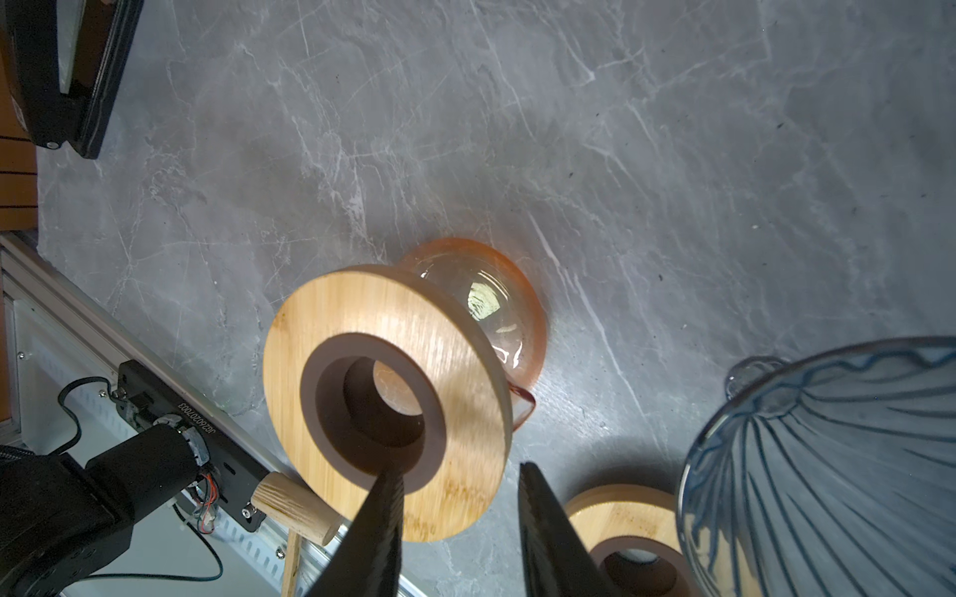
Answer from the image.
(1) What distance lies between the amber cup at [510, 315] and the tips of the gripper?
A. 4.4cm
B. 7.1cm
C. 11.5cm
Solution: C
